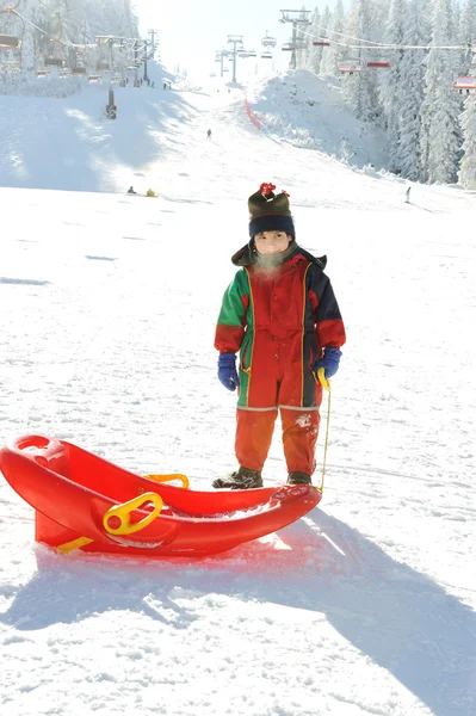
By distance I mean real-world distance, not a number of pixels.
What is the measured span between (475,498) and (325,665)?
68.4 inches

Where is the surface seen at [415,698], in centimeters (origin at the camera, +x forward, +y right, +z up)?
(195, 48, -91)

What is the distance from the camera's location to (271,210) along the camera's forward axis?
123 inches

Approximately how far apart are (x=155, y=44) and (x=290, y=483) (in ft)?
240

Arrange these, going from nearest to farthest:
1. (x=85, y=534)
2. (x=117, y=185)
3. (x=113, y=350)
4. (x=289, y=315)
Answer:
(x=85, y=534)
(x=289, y=315)
(x=113, y=350)
(x=117, y=185)

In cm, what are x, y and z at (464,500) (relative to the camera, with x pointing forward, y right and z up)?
(349, 109, -68)

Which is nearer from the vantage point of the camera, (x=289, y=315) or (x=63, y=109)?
(x=289, y=315)

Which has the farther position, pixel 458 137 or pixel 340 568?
pixel 458 137

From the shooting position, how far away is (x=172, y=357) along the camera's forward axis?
233 inches

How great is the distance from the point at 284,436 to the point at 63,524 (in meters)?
1.09

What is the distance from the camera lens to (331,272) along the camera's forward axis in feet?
37.6

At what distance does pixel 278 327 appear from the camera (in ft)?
10.1

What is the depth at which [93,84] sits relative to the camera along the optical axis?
53.9 m

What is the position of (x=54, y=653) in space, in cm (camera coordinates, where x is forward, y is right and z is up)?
(200, -50, -81)

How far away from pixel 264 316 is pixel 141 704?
5.48ft

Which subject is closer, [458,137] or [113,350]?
[113,350]

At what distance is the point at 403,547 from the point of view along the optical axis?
292 centimetres

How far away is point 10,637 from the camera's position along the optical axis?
2051mm

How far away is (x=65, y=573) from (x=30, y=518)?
572 millimetres

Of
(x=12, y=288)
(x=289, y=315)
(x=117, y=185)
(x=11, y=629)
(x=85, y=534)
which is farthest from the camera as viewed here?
(x=117, y=185)

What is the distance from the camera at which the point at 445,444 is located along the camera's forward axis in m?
4.36

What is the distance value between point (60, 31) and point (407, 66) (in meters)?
35.9

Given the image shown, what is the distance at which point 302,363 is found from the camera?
308 cm
